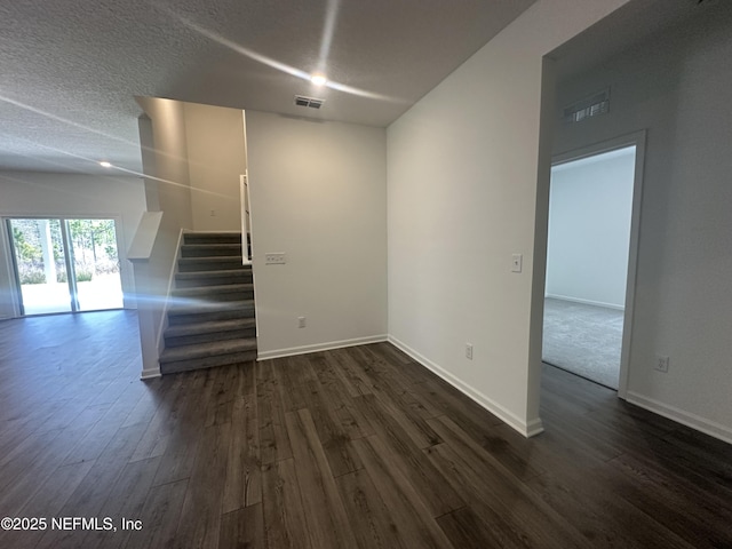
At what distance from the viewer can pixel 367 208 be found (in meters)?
3.69

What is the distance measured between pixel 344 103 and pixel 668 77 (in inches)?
98.5

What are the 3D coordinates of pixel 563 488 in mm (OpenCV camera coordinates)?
(1051, 1142, 1581)

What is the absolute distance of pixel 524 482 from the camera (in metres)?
1.63

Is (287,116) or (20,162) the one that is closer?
(287,116)

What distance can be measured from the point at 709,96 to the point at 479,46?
1.48m

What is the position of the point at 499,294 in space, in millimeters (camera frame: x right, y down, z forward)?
(981, 147, 2186)

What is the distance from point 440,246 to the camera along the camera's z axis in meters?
2.83

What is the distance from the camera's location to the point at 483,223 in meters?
2.29

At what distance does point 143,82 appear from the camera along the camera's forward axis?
252cm

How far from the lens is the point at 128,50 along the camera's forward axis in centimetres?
209

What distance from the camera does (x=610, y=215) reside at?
18.4ft

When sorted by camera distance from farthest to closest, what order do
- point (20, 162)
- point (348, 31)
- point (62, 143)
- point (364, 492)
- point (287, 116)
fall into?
1. point (20, 162)
2. point (62, 143)
3. point (287, 116)
4. point (348, 31)
5. point (364, 492)

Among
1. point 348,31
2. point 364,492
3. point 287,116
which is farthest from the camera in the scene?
point 287,116

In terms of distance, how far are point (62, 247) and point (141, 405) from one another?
562 centimetres

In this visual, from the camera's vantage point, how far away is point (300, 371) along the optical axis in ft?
10.2

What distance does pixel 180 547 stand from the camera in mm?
1315

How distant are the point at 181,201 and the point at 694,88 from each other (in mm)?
5454

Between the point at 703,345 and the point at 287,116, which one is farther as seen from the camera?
the point at 287,116

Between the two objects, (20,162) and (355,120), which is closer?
(355,120)

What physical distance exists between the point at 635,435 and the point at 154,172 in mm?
4854

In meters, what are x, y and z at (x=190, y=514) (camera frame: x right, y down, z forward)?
(-0.87, 1.19, 1.48)

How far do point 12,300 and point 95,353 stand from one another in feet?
12.2
